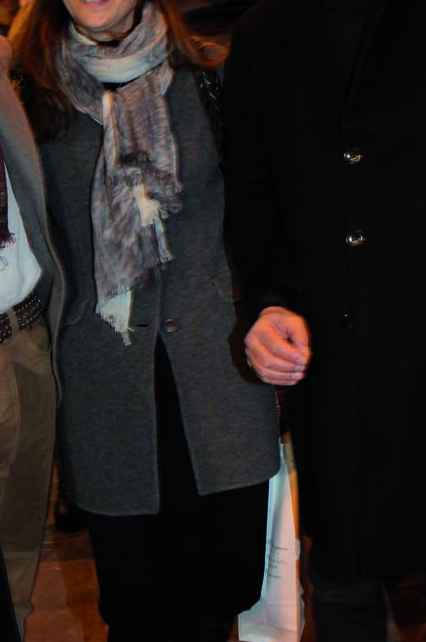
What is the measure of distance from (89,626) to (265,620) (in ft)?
3.26

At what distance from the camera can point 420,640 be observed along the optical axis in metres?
3.20

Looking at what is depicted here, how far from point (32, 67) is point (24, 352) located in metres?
0.59

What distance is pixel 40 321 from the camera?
7.52ft

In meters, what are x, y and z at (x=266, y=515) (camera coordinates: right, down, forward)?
(0.11, 0.41, 2.43)

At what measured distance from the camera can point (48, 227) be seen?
2228mm

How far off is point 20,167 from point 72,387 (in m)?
0.47

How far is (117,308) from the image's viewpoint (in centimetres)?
223

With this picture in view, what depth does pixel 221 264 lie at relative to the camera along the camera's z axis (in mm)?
2297

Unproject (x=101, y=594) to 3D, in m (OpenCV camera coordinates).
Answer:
(-0.24, 0.58, 2.41)

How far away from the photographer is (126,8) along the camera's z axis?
2.19 m

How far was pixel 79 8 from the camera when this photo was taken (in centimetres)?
217

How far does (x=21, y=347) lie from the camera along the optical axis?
7.21 ft

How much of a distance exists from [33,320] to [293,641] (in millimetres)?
908

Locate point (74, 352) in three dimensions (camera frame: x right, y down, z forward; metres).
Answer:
(-0.29, 0.06, 2.28)

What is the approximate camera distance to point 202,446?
2270mm

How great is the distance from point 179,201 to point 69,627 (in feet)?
5.42

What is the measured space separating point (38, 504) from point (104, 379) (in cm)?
32
